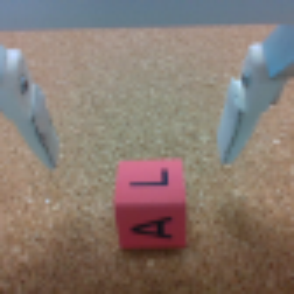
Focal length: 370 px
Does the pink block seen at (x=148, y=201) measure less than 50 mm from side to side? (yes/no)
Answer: yes
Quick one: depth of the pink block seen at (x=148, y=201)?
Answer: I'd estimate 177 mm.
